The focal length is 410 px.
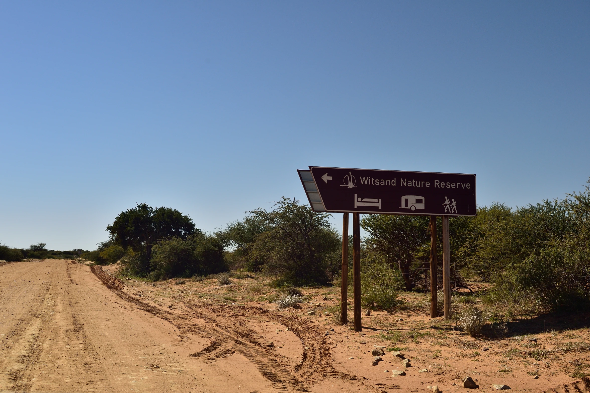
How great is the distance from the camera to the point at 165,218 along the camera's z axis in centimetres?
4981

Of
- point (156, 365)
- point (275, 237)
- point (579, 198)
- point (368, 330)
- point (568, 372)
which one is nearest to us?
point (568, 372)

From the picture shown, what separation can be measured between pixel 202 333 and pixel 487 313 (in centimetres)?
755

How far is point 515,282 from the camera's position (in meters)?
11.0

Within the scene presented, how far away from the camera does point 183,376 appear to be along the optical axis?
6.82m

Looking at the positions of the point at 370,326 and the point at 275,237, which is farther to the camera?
the point at 275,237

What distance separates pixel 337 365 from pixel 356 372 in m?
0.56

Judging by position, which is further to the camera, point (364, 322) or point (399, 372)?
point (364, 322)

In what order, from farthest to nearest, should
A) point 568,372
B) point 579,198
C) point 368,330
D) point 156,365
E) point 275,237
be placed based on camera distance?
point 275,237 → point 579,198 → point 368,330 → point 156,365 → point 568,372

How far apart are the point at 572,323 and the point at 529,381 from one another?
4.28m

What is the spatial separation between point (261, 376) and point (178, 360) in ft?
6.28

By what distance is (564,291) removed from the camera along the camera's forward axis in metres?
10.2

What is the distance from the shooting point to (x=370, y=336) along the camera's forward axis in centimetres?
999

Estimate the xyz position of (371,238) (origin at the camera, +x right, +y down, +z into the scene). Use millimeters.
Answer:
(4035, 2175, 21578)

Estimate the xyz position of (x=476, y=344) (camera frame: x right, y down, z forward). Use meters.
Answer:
(3.70, 3.01, 8.38)

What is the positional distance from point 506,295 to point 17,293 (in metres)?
19.6

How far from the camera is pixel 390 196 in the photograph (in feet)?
35.4

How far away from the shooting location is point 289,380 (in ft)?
22.4

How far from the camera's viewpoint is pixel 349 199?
10.8 meters

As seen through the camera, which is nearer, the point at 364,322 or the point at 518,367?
the point at 518,367

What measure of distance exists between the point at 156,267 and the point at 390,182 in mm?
34001

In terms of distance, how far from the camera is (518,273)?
1097 cm

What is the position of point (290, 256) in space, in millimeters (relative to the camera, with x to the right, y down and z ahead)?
(-272, 3447, 23531)
